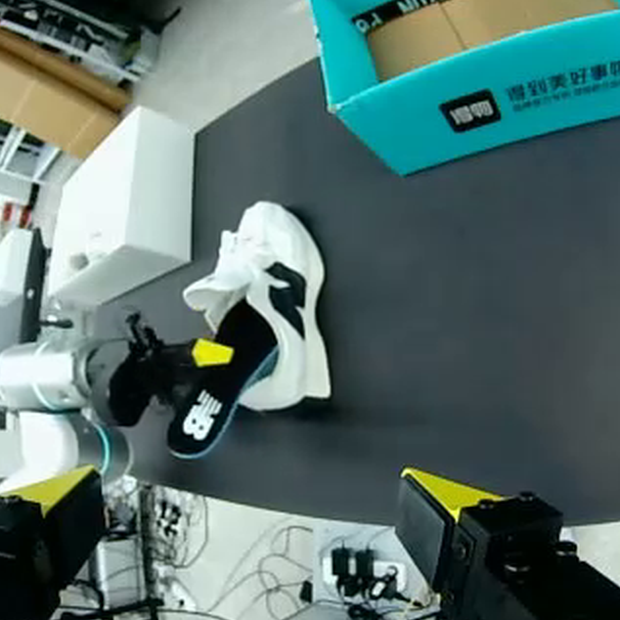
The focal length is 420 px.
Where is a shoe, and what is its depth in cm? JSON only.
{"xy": [270, 265], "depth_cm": 49.9}
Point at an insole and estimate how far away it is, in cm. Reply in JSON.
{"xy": [225, 382], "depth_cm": 46.0}
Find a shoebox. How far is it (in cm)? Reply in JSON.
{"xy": [505, 16], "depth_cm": 35.3}
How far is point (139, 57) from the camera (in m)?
2.974
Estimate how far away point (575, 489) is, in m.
0.284
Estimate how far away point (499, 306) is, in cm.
37.0
